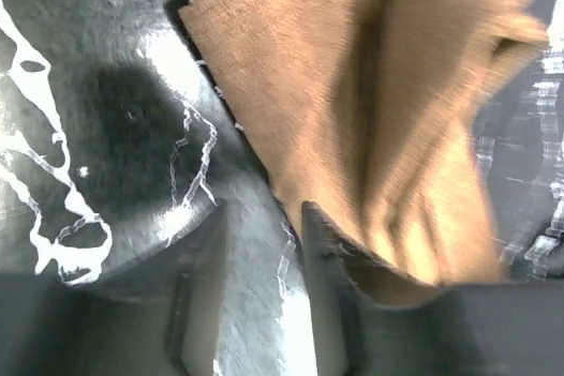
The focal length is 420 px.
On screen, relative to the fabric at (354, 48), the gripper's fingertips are lower.
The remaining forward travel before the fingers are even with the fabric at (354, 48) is 57mm.
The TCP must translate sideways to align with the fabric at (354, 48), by 34mm to the right.
